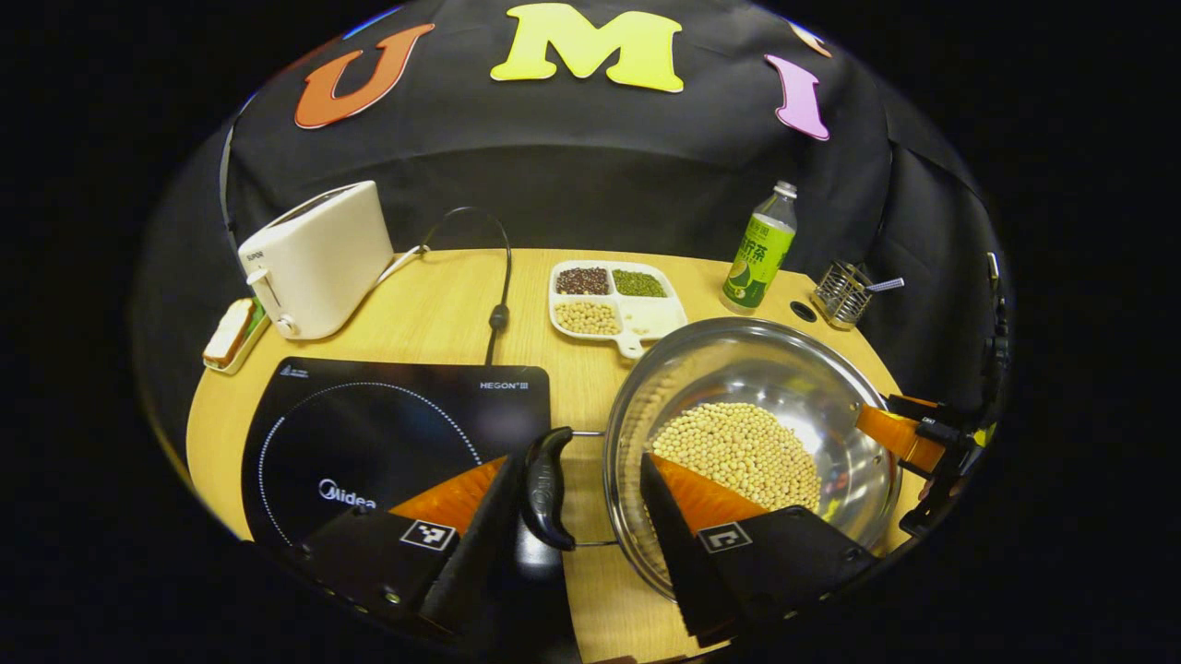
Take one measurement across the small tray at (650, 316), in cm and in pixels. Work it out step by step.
Actual size ≈ 15.3 cm
Edges: (548, 306), (684, 312)
Apparent size = sqrt((684 - 548)^2 + (312 - 306)^2) = 136 px
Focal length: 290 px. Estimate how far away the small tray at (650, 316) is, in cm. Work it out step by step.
Distance = focal length * actual size / apparent size = 290 * 15.3 / 136 = 32.6 cm
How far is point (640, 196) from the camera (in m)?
0.468
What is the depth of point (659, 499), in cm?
10.5
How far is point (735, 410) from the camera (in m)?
0.221
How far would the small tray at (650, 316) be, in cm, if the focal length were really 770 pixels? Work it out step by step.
Distance = focal length * actual size / apparent size = 770 * 15.3 / 136 = 86.6 cm
